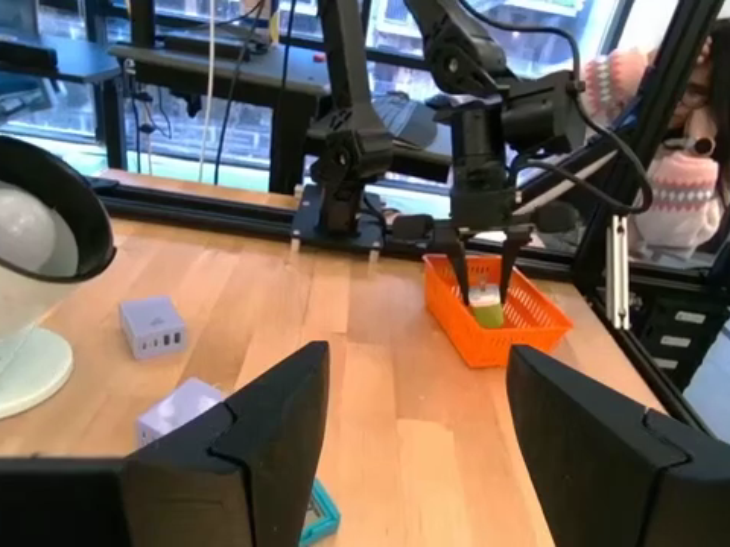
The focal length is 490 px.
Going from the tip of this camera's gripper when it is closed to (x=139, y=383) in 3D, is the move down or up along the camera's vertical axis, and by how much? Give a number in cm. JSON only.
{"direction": "down", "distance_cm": 7.2}

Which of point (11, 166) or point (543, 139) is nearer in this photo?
point (11, 166)

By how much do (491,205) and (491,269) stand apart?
0.138 metres

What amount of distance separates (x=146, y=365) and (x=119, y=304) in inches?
4.07

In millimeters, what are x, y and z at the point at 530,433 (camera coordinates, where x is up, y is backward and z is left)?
(-30, -92, -31)

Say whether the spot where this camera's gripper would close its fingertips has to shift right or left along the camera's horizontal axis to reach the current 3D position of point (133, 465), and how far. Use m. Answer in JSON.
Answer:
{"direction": "left", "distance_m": 0.029}

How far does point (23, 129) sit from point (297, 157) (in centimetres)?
276.2

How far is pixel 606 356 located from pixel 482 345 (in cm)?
18.3

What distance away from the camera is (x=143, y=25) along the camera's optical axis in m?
1.024

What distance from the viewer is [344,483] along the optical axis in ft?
1.164

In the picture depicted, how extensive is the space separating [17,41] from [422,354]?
191.0 cm

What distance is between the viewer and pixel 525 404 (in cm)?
9.4

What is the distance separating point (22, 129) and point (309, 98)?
2.796 m

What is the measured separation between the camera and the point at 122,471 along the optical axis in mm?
35

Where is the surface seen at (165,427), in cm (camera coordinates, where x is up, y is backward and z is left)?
(-10.7, -34.1, 13.9)

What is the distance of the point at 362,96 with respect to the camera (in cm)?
61.0

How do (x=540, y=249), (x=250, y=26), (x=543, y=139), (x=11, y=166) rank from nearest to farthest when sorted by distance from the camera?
(x=11, y=166) → (x=543, y=139) → (x=540, y=249) → (x=250, y=26)

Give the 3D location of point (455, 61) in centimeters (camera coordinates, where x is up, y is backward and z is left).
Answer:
(21.4, -49.7, -9.2)

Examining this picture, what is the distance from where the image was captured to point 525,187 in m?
0.644

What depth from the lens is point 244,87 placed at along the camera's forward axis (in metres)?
0.991

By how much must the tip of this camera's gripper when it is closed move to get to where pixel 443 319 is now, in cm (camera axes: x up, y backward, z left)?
(-3.1, -43.6, -7.5)

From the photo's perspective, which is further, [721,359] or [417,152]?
[721,359]

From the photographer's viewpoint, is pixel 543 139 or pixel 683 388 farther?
pixel 683 388

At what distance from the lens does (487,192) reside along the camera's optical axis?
1.588 ft

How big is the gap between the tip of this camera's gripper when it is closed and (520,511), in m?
0.311

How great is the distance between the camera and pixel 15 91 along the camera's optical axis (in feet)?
7.324

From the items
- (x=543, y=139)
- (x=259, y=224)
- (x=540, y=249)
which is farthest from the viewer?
(x=540, y=249)
